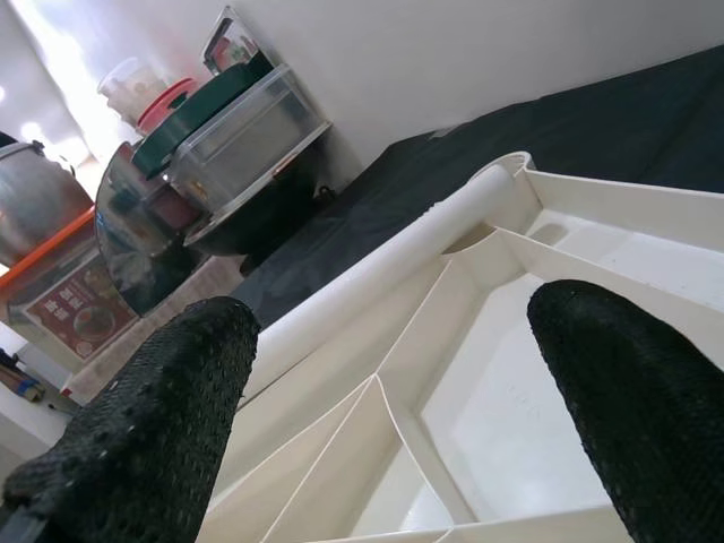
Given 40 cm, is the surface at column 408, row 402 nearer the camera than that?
Yes
